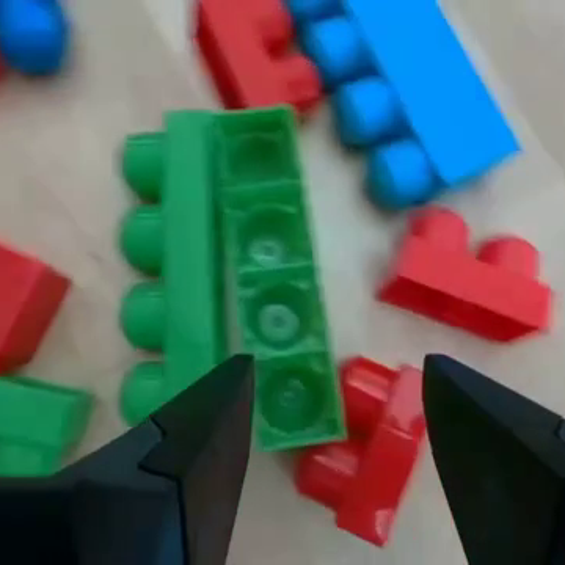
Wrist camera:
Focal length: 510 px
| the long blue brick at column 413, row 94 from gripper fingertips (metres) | 0.149 |
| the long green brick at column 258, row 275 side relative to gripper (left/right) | left |
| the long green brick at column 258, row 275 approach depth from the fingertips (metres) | 0.081 |
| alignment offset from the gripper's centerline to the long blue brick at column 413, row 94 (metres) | right 0.041; up 0.056 |
